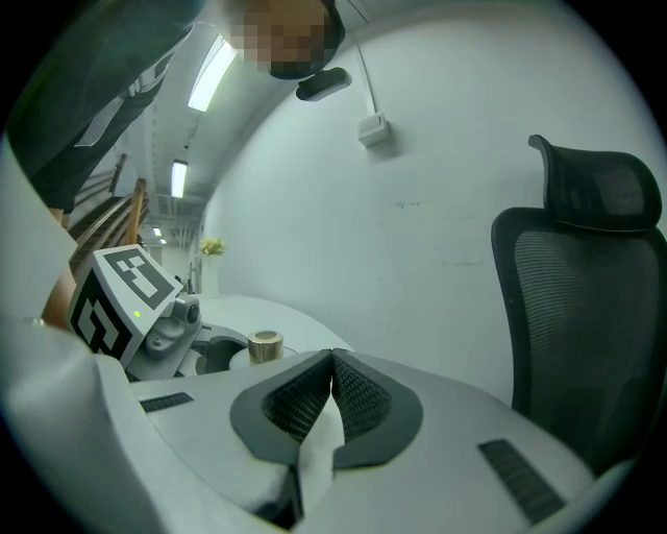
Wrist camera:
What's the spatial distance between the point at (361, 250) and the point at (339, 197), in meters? Just about 0.197 metres.
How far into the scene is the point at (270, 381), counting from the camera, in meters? Its depth is about 0.063 metres.
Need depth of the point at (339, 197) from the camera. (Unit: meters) Looks like 0.487 metres.
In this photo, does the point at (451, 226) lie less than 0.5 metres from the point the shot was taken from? Yep.
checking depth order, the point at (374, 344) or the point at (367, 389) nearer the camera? The point at (367, 389), by the look of it.
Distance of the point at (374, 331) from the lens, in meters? The depth is 0.399 metres.
